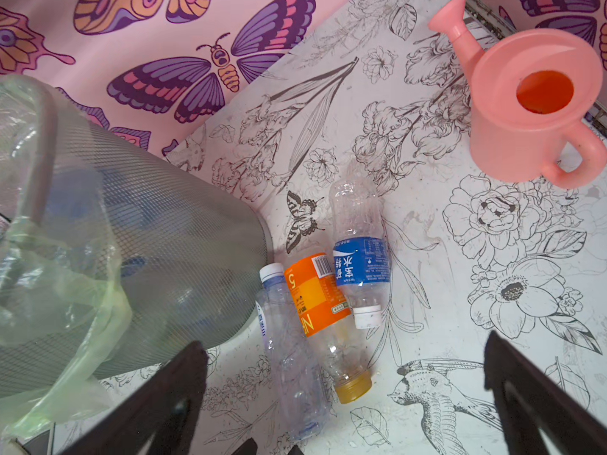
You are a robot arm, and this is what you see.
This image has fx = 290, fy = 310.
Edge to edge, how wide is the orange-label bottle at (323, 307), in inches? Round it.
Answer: It's about 2 in across.
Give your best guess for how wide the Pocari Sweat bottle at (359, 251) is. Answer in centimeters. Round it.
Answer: Best guess: 6 cm.
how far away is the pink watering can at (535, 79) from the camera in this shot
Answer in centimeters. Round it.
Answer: 25 cm or so.
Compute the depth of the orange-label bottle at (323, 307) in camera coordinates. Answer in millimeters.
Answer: Approximately 323 mm.
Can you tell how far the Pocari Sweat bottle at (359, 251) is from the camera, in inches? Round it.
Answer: Around 13 in.
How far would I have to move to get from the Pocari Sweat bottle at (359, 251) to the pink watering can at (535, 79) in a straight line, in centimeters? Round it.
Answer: That's roughly 22 cm.
